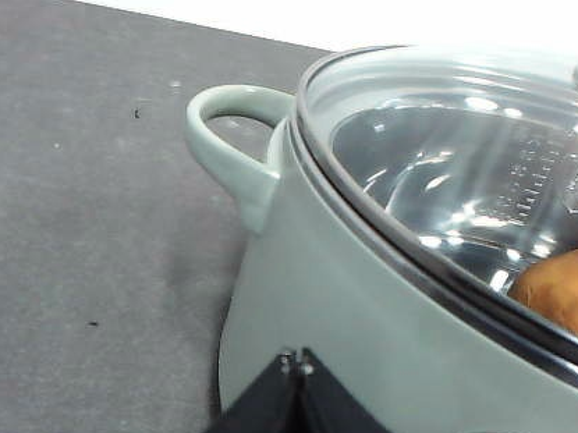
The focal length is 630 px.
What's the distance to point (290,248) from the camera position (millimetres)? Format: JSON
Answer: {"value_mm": 193}
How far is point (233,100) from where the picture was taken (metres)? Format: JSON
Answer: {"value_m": 0.248}
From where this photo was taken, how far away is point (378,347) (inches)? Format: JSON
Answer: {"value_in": 6.4}
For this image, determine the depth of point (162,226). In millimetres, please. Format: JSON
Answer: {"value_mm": 373}
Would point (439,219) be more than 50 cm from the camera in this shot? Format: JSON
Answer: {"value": false}
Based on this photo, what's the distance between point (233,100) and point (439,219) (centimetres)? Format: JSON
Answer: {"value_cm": 11.4}
